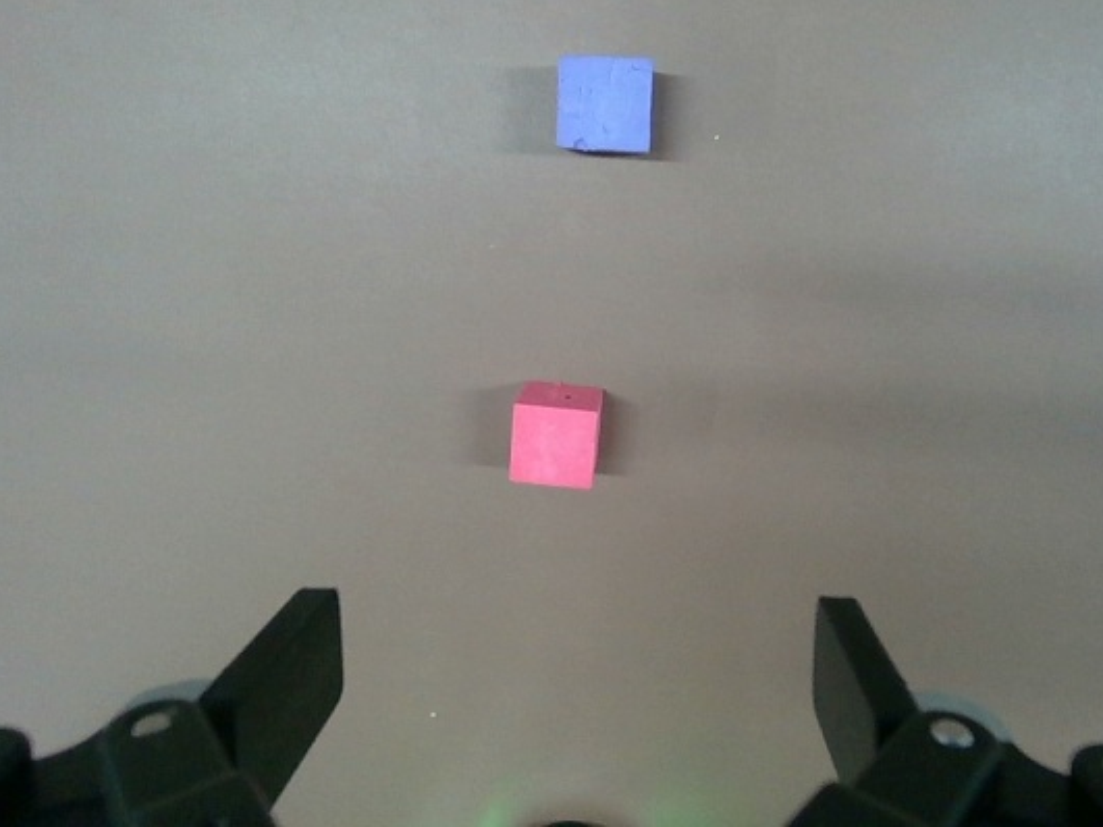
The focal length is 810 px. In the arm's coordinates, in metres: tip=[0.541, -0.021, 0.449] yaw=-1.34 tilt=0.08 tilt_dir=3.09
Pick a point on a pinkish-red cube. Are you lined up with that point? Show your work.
Pinkish-red cube: at (555, 416)
Going straight down, the gripper lands at: (629, 321)
Error right in the picture: about -0.052 m
Error up in the picture: about -0.060 m
Picture right, in the arm's axes = (cos(yaw), sin(yaw)) = (cos(-1.34), sin(-1.34)) = (0.229, -0.973)
Picture up, in the arm's axes = (-sin(yaw), cos(yaw)) = (0.973, 0.229)
Move = error right * picture right + error up * picture up = -0.052 * (0.229, -0.973) + (-0.060) * (0.973, 0.229) = (-0.070, 0.037) m
Goal = tip + move = (0.541, -0.021) + (-0.070, 0.037) = (0.471, 0.016) m
Length of the move = sqrt((-0.070)^2 + 0.037^2) = 0.079 m
Lined up (within 0.02 m)? 0.079 >= 0.02, so no
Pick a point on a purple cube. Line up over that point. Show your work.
Purple cube: at (603, 90)
Going straight down, the gripper lands at: (629, 321)
Error right in the picture: about -0.012 m
Error up in the picture: about 0.161 m
Picture right, in the arm's axes = (cos(yaw), sin(yaw)) = (cos(-1.34), sin(-1.34)) = (0.229, -0.973)
Picture up, in the arm's axes = (-sin(yaw), cos(yaw)) = (0.973, 0.229)
Move = error right * picture right + error up * picture up = -0.012 * (0.229, -0.973) + 0.161 * (0.973, 0.229) = (0.154, 0.049) m
Goal = tip + move = (0.541, -0.021) + (0.154, 0.049) = (0.695, 0.028) m
Length of the move = sqrt(0.154^2 + 0.049^2) = 0.162 m
Lined up before moving (within 0.02 m)? 0.162 >= 0.02, so no
